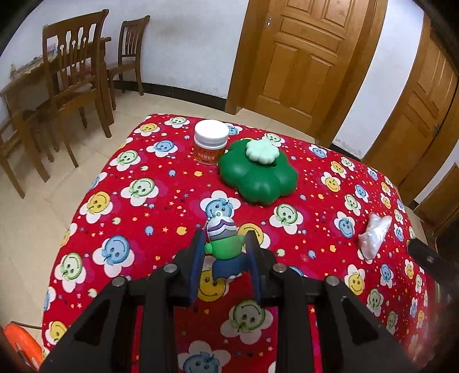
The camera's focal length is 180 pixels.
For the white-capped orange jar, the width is 0.039m.
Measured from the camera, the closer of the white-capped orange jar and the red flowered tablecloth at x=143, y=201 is the red flowered tablecloth.
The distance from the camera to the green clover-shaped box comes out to 0.182m.
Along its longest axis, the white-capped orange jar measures 0.055m.
